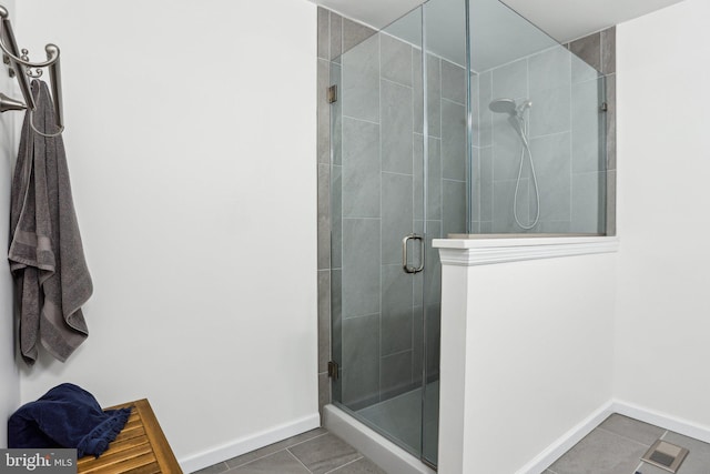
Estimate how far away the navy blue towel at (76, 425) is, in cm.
120.1
